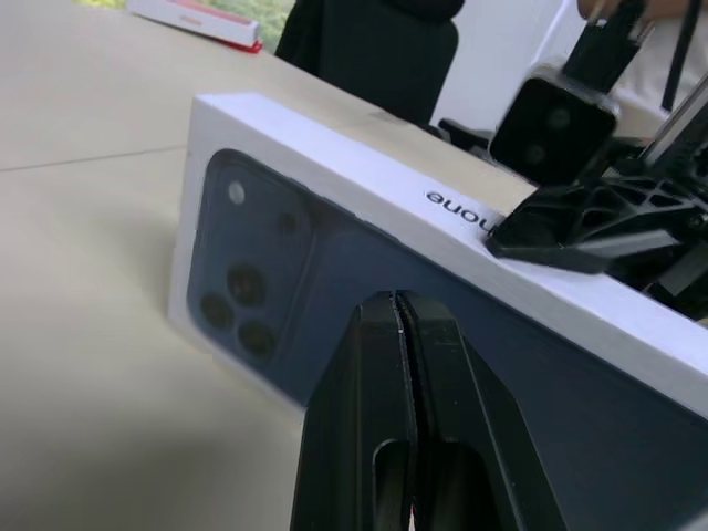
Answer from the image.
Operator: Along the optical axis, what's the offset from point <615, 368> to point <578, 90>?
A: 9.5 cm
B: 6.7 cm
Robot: B: 6.7 cm
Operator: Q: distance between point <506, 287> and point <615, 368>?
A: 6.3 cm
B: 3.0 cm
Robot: B: 3.0 cm
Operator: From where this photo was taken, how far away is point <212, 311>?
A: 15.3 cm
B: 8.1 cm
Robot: A: 15.3 cm
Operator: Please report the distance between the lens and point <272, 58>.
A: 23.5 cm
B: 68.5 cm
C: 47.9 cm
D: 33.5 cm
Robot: B: 68.5 cm
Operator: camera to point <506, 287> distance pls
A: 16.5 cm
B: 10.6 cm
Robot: B: 10.6 cm
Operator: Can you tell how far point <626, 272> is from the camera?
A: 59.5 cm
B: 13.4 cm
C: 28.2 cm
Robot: B: 13.4 cm
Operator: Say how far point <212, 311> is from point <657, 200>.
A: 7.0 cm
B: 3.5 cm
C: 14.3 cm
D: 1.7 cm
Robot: C: 14.3 cm
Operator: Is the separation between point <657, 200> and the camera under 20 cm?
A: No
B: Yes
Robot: B: Yes
